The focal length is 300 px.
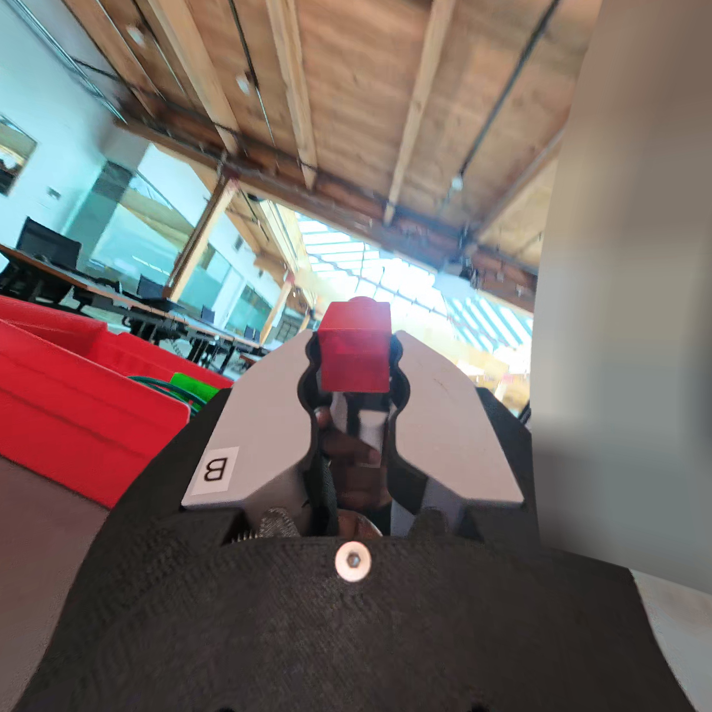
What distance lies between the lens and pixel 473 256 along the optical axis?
441.8cm

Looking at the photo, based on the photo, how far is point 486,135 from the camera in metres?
2.781

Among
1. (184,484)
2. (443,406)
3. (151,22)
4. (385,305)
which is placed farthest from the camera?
(151,22)

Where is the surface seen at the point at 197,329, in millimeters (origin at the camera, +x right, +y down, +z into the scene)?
(-1696, -283, 3188)

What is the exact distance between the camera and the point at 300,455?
71 mm

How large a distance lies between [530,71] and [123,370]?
3182 millimetres

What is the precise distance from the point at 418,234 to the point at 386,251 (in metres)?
0.543

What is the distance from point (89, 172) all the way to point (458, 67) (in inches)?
208.35

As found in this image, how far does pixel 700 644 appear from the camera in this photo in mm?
130

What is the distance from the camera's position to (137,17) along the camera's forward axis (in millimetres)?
3205

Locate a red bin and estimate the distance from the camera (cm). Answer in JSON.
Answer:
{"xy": [77, 385], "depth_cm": 23.9}

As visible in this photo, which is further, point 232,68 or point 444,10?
point 232,68

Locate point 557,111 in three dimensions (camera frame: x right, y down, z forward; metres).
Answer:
(1.589, -1.927, 2.350)

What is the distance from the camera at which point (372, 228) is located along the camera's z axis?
4474mm

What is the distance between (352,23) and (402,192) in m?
1.807

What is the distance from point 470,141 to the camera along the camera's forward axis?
2897 mm

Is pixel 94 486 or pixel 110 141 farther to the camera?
pixel 110 141

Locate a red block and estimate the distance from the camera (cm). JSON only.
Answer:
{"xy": [354, 358], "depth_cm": 12.8}

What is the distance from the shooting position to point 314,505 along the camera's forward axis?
0.405 ft
